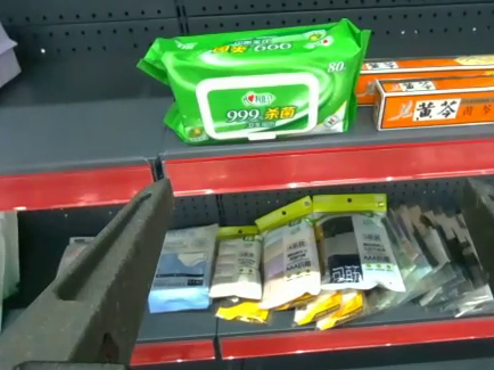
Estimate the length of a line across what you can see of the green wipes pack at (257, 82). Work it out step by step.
Actual span ≈ 10.7 cm
Opposite edges: (252, 31), (263, 139)
Span in pixels = √((263 - 252)² + (139 - 31)²) = 109 px
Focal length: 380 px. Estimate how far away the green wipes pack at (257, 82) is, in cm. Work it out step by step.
Depth = focal length · actual span / span in pixels = 380 · 10.7 / 109 = 37.3 cm
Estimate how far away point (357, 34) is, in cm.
34.9
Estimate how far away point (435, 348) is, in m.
1.00
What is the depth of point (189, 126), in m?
0.38
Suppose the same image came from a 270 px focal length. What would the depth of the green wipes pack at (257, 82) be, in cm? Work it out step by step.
Depth = focal length · actual span / span in pixels = 270 · 10.7 / 109 = 26.5 cm
